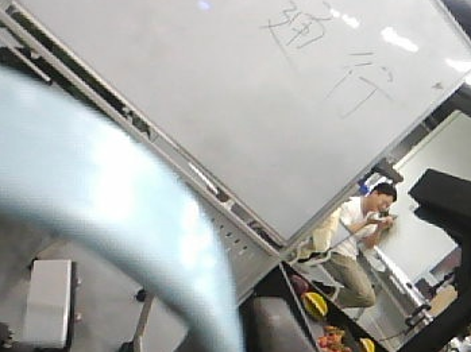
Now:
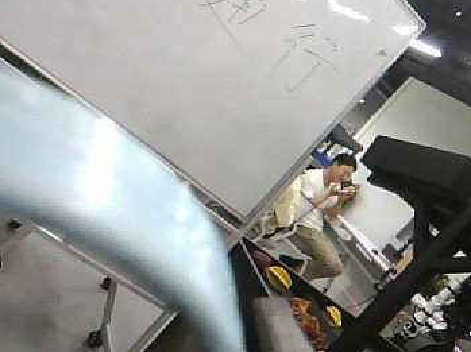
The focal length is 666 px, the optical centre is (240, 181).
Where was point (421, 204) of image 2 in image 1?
[469, 242]
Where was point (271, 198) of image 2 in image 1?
[314, 224]
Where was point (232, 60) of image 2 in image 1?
[287, 83]
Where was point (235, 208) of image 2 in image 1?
[277, 230]
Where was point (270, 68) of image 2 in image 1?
[324, 93]
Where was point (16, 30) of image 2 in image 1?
[81, 39]
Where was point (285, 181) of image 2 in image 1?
[329, 207]
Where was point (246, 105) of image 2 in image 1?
[297, 129]
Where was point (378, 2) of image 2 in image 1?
[438, 35]
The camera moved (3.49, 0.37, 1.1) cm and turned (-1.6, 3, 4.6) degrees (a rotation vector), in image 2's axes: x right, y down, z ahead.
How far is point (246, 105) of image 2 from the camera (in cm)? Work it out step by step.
Match in image 1: (297, 129)
Lens distortion: small
Corrected for the turn = (297, 129) rotated by (1.6, -3, -4.6) degrees = (257, 107)
Shift in x = 257 - 246 = 11 px
Pixels from centre = 257 - 240 = 17 px
Depth = (focal length × move right - pixels from centre × move ahead) / shift = (666 × 3.49 - 17 × 1.1) / 11 = (2324.34 - 18.7) / 11 = 2305.64 / 11 = 209.6 cm
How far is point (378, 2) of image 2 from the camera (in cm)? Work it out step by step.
Match in image 1: (438, 35)
Lens distortion: small
Corrected for the turn = (438, 35) rotated by (1.6, -3, -4.6) degrees = (389, 4)
Shift in x = 389 - 378 = 11 px
Pixels from centre = 389 - 240 = 149 px
Depth = (focal length × move right - pixels from centre × move ahead) / shift = (666 × 3.49 - 149 × 1.1) / 11 = (2324.34 - 163.9) / 11 = 2160.44 / 11 = 196.4 cm
